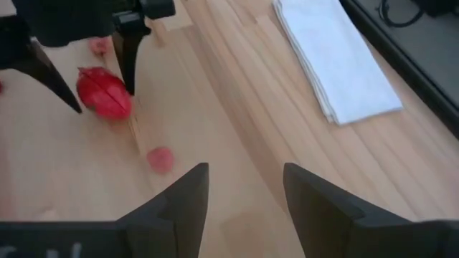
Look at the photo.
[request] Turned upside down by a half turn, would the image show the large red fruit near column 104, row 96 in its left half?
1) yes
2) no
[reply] 2
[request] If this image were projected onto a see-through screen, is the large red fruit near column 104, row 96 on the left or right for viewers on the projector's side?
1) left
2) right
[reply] 1
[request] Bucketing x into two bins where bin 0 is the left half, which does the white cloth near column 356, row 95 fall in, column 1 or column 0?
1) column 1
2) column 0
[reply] 1
